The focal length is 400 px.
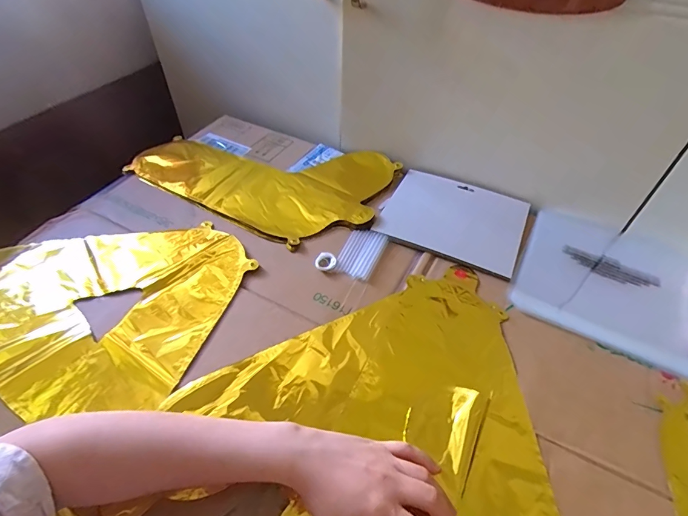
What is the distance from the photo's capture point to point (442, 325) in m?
0.457

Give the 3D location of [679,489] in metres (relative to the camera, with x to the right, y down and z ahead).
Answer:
(0.294, 0.203, 0.349)

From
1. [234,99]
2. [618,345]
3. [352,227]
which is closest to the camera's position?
[618,345]

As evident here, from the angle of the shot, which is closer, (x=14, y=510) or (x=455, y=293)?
(x=14, y=510)

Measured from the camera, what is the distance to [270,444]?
323 millimetres

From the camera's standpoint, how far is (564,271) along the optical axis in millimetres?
521

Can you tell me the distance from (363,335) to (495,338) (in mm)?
148

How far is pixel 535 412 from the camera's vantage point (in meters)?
0.394

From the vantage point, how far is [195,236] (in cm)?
53.9

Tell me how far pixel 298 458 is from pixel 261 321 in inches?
6.93

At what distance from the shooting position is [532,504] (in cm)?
34.3

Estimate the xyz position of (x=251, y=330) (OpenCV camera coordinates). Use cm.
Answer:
(-10.4, 8.1, 44.6)

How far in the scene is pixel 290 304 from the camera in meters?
0.478

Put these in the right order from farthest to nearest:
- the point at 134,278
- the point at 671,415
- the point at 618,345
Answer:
the point at 134,278
the point at 618,345
the point at 671,415

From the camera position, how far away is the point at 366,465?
321mm

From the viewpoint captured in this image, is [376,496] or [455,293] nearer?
[376,496]

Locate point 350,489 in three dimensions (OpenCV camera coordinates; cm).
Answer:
(0.5, 17.7, 30.5)

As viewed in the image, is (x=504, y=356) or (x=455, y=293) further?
(x=455, y=293)

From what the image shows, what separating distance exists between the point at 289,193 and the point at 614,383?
46.9 centimetres

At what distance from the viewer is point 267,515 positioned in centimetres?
33.5

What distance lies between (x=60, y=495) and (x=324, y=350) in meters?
0.248

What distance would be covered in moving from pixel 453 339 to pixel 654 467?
0.672ft

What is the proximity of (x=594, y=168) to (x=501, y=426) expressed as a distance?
42.3 centimetres
